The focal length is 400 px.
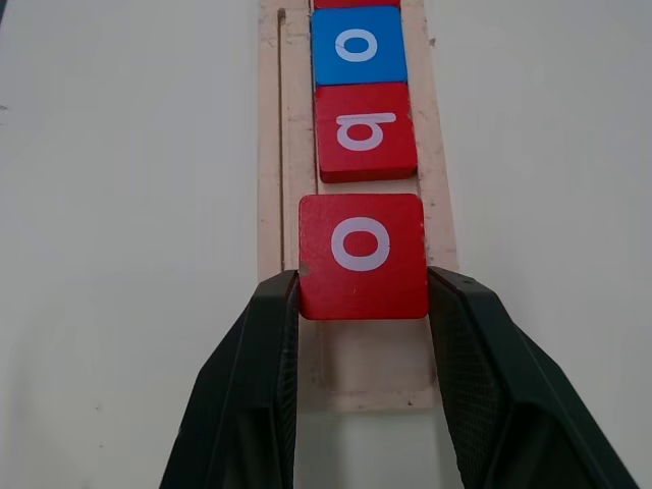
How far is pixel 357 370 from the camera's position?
11.6 cm

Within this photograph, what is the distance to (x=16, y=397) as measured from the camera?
0.430ft

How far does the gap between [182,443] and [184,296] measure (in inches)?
3.41

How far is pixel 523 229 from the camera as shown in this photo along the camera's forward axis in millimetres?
139

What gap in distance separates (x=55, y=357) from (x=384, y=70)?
0.479 ft

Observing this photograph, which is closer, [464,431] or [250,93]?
[464,431]

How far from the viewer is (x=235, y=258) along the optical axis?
0.14 metres

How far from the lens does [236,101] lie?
0.15 m

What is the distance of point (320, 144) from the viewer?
129mm

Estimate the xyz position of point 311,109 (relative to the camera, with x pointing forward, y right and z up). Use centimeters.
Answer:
(14.4, -0.3, 4.9)

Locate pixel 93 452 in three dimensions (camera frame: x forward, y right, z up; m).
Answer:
(0.127, -0.073, -0.066)

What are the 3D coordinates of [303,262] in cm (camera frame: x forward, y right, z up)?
(9.7, -0.4, -0.4)

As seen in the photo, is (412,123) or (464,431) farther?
(412,123)

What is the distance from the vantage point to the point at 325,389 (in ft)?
0.38

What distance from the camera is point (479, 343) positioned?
0.07 m

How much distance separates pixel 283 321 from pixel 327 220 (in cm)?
3.5

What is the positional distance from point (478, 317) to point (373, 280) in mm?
30

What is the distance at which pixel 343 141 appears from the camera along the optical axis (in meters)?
0.13

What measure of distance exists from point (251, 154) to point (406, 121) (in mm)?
57

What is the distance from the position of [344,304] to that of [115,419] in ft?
0.30
